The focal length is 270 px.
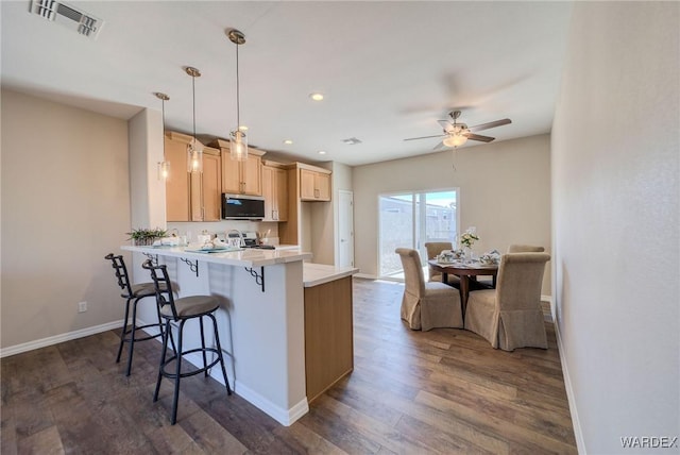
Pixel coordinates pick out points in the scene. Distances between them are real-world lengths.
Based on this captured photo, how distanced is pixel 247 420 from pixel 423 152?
5.11 meters

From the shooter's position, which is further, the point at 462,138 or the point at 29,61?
the point at 462,138

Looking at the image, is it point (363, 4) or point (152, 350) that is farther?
point (152, 350)

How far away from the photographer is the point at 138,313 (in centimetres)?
361

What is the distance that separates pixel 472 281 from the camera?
12.1 ft

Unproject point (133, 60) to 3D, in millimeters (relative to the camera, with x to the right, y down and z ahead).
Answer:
(-1741, -1410, 2311)

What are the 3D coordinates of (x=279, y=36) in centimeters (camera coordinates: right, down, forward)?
(-45, -142, 204)

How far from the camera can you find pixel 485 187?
4965 mm

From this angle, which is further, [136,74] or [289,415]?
[136,74]

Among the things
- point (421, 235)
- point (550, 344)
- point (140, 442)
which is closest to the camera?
point (140, 442)

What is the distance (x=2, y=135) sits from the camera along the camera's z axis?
279cm

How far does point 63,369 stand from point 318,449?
8.48ft

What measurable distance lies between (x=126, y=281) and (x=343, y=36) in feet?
9.41

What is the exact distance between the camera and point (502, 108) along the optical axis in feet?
11.0

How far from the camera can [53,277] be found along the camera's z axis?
10.2ft

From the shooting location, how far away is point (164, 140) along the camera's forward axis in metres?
3.63

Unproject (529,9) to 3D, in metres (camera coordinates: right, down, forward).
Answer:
(1.25, -1.43, 1.80)

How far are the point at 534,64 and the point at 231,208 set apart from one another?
166 inches

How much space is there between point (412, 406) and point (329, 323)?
2.68 ft

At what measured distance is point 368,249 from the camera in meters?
6.48

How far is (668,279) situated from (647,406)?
0.39 m

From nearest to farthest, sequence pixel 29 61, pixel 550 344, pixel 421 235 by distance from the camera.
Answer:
pixel 29 61 → pixel 550 344 → pixel 421 235

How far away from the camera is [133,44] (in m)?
2.11
